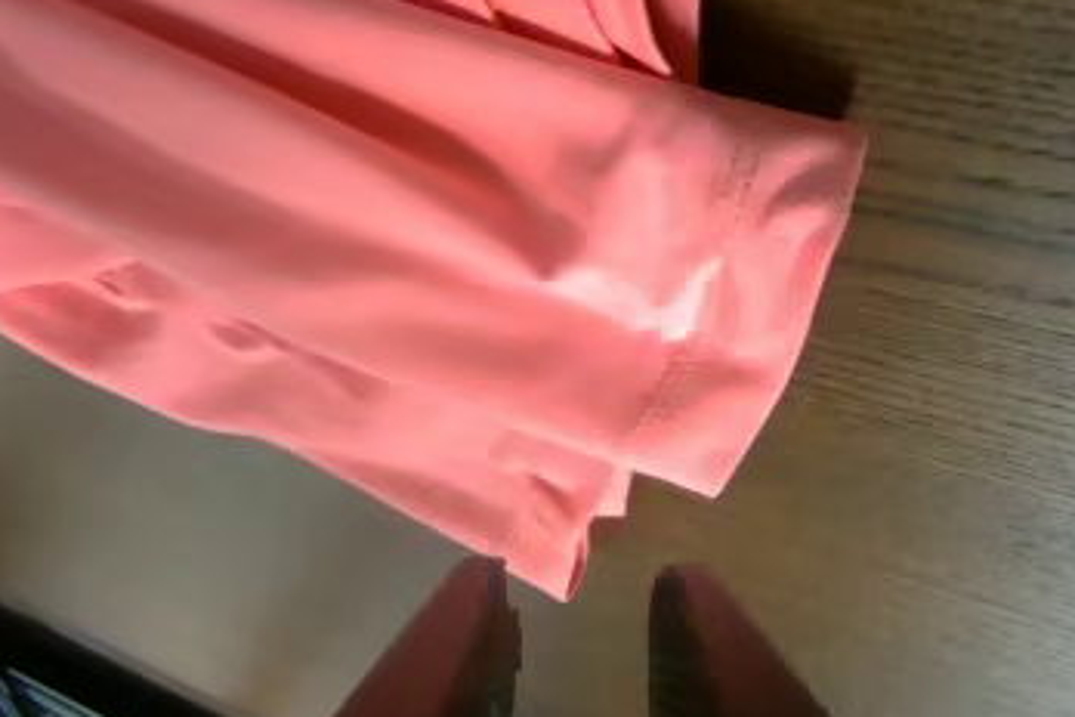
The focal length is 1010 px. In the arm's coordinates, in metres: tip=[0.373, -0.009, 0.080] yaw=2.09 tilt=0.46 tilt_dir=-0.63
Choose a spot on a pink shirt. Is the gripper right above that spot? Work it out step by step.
Pink shirt: at (227, 103)
Spot straight below the gripper: (774, 235)
Gap right in the image ~ -0.095 m
Gap up in the image ~ 0.003 m
Image right, in the arm's axes = (cos(yaw), sin(yaw)) = (cos(2.09), sin(2.09)) = (-0.496, 0.868)
Image up, in the arm's axes = (-sin(yaw), cos(yaw)) = (-0.868, -0.496)
Move = gap right * image right + gap up * image up = -0.095 * (-0.496, 0.868) + 0.003 * (-0.868, -0.496) = (0.045, -0.084) m
New position = tip + move = (0.373, -0.009) + (0.045, -0.084) = (0.418, -0.093) m
Length of the move = sqrt(0.045**2 + (-0.084)**2) = 0.095 m
Lined up (within 0.02 m)? 0.095 >= 0.02, so no
